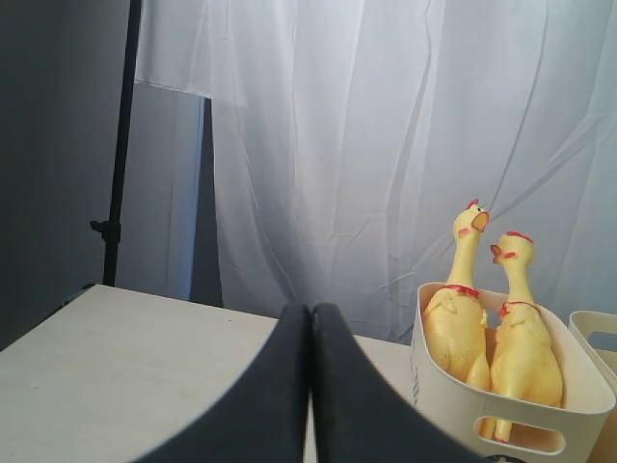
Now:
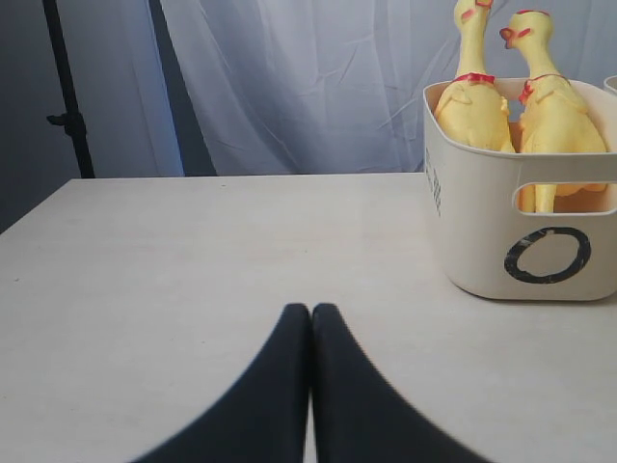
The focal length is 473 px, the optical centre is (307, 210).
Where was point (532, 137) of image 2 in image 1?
[502, 358]
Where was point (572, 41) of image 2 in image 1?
[553, 258]
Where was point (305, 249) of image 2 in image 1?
hidden
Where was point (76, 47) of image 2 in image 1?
[128, 156]
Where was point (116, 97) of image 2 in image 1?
[150, 203]
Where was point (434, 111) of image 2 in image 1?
[423, 311]
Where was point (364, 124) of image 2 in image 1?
[364, 283]
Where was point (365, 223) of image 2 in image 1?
hidden
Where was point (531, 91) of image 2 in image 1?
[508, 312]
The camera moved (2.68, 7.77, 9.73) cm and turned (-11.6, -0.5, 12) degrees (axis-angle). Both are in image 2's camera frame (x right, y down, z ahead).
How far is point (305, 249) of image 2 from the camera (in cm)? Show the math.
Same point in image 1: hidden, so can't triangulate
Estimated depth ≈ 52.1 cm
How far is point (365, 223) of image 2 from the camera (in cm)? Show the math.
Same point in image 1: hidden, so can't triangulate
Estimated depth ≈ 56.5 cm
